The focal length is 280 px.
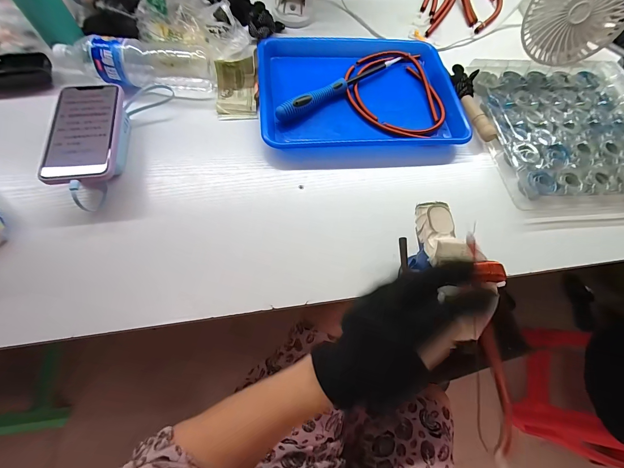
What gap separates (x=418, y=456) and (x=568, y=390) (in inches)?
34.37

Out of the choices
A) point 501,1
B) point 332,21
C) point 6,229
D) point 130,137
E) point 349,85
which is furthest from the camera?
point 501,1

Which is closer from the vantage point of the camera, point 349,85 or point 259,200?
point 259,200

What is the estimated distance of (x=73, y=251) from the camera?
0.458 metres

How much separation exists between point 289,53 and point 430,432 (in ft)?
2.483

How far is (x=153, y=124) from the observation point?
0.442 m

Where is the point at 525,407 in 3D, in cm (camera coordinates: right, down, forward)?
(74.7, 60.8, 97.3)

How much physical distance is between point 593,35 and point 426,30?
279 millimetres

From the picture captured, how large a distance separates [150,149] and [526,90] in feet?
2.164

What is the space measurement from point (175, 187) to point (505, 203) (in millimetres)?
493

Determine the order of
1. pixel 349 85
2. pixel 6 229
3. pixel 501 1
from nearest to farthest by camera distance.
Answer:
1. pixel 6 229
2. pixel 349 85
3. pixel 501 1

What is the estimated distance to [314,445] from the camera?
15.68 inches

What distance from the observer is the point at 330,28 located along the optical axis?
58.2 cm

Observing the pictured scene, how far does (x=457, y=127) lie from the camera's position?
1.507 ft

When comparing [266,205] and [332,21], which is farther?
[332,21]

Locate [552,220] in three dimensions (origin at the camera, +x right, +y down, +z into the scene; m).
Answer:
(0.363, -0.021, 0.420)

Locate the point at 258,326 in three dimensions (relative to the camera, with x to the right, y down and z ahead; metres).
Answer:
(-0.233, 0.401, 1.197)

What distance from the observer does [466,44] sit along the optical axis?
0.594 metres

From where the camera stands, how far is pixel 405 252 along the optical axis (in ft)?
1.113

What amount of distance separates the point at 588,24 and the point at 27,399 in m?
1.457

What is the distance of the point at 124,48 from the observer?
1.373 ft

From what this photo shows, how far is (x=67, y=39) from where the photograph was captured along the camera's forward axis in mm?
451
